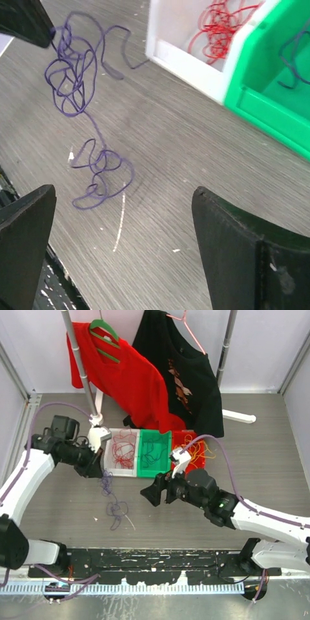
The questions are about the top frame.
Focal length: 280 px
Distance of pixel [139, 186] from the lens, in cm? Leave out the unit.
32.1

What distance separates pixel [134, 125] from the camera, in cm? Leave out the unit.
35.1

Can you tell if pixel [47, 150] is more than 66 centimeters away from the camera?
No.

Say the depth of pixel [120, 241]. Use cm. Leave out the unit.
30.9

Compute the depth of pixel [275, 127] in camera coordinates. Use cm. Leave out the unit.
24.7

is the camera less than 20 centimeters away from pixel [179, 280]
No.

